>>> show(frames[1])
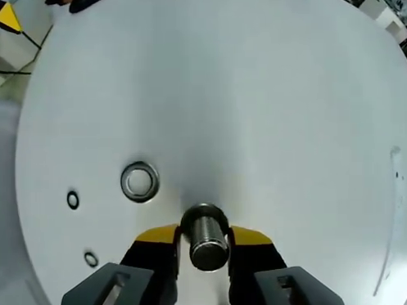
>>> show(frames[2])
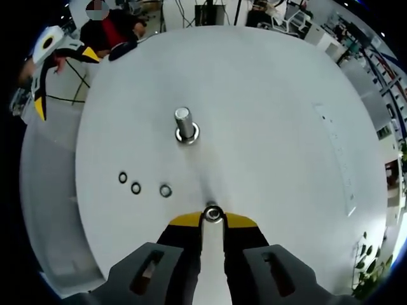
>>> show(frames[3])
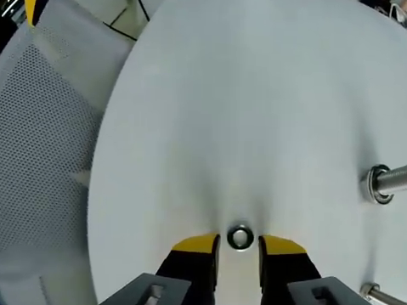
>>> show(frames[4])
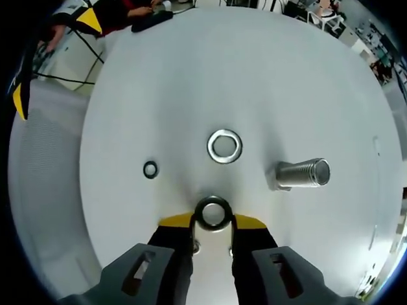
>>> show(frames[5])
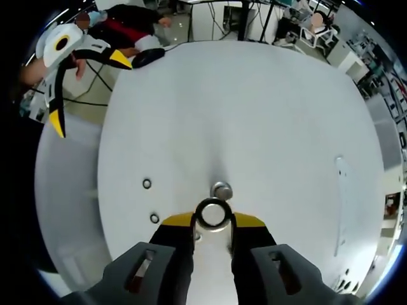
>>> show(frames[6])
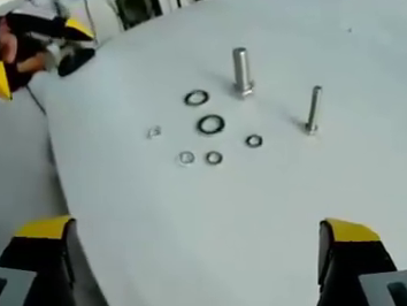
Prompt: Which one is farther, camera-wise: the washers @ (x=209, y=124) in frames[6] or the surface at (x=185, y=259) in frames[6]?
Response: The washers @ (x=209, y=124) in frames[6]

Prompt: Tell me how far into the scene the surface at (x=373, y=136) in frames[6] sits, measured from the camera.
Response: 9.4 inches

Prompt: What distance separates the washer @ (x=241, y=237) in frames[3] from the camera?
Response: 4.6 inches

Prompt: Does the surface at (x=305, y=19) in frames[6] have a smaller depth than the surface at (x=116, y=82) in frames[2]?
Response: No

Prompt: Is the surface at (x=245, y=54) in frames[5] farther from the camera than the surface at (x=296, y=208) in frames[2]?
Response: Yes

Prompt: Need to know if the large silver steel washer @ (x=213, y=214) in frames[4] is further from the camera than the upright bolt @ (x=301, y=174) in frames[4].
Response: Yes

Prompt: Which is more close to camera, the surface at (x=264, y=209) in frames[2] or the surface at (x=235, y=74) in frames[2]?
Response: The surface at (x=264, y=209) in frames[2]

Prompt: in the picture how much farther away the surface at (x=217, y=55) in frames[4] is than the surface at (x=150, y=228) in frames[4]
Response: 1.5 inches

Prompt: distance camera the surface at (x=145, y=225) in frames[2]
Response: 6.6 inches

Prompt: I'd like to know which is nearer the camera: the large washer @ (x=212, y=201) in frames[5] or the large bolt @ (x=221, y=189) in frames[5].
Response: The large washer

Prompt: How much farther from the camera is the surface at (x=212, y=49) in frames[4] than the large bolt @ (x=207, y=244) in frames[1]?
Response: 3.7 inches

